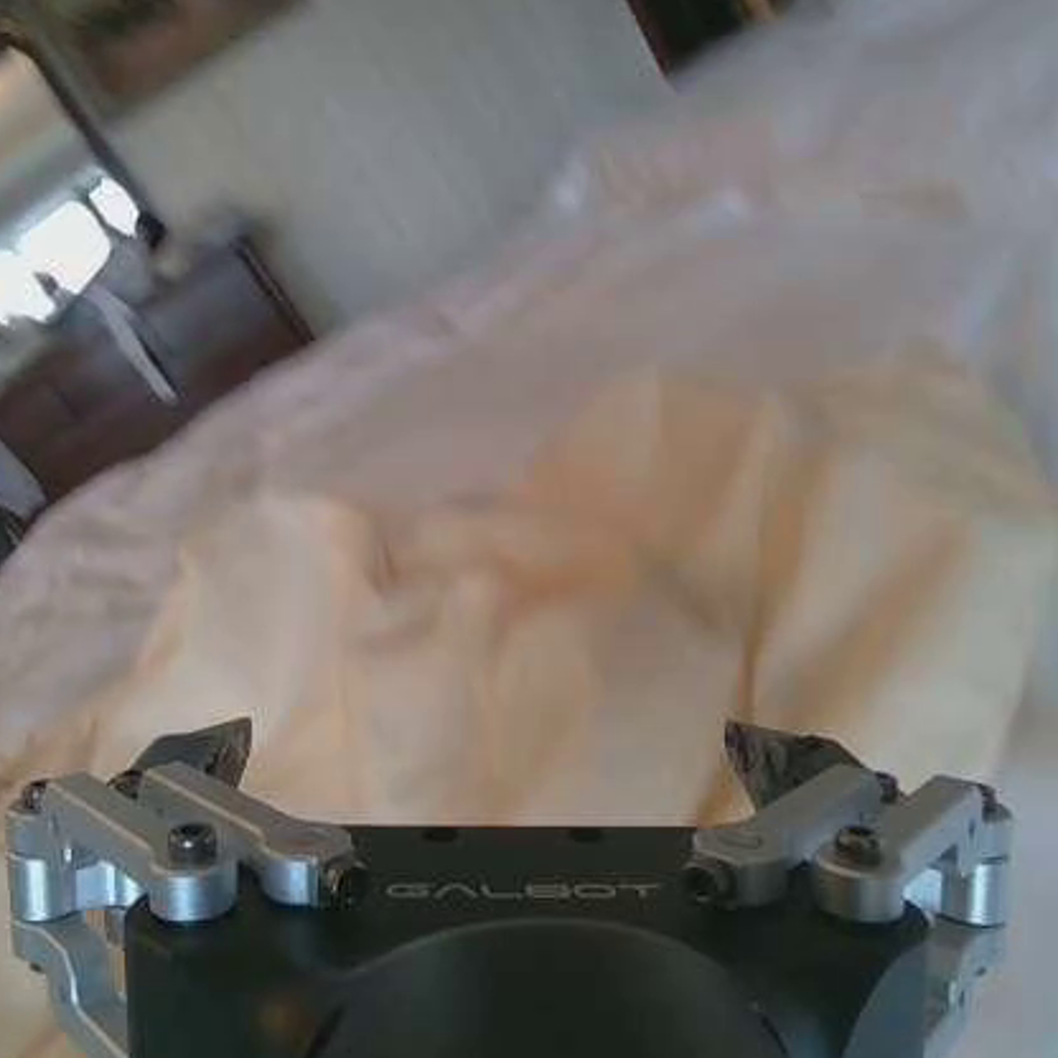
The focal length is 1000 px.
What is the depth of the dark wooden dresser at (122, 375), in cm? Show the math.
Actual size ≈ 99.4 cm
Edge pixels: (11, 449), (274, 275)
Size in pixels = sqrt((274 - 11)^2 + (449 - 275)^2) = 315 px
Distance = focal length * actual size / size in pixels = 1000 * 99.4 / 315 = 315.6 cm
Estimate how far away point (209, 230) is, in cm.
305.0
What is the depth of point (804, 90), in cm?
89.4
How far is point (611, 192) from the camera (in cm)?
138.5
